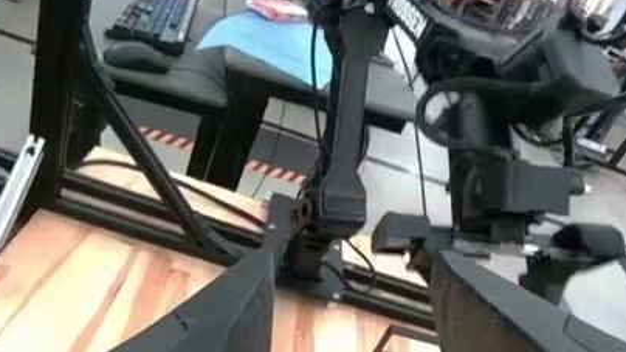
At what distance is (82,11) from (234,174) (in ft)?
2.06

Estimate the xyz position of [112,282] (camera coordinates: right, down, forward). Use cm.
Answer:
(-24.5, 13.1, 60.6)

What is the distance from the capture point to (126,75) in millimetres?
930

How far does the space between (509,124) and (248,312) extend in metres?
0.37

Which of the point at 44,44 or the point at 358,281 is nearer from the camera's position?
the point at 44,44

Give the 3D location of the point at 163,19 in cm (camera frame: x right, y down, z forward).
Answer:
(-33.5, -34.9, 112.3)

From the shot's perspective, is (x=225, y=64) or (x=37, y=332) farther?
(x=225, y=64)

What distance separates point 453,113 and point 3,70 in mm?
2734

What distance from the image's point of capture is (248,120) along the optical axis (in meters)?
1.06

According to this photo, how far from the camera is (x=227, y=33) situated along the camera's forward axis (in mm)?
1094

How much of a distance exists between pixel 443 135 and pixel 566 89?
0.335 ft

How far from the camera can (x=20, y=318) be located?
52.0 cm

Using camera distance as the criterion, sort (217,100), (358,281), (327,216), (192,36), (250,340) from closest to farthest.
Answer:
(250,340) < (327,216) < (358,281) < (217,100) < (192,36)

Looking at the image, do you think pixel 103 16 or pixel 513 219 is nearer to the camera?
pixel 513 219

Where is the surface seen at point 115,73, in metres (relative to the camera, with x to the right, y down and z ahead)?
(-0.364, -0.188, 0.921)

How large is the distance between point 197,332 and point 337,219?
0.58 metres

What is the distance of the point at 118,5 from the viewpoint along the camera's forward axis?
115.5cm

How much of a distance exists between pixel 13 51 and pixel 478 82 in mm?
2969

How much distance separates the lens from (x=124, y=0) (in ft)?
3.90

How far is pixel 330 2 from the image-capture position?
66.9 centimetres

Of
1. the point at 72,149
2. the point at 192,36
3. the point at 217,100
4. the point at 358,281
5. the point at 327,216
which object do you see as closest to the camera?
the point at 327,216

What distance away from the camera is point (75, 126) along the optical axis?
0.62 meters

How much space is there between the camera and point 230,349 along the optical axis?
0.07 metres
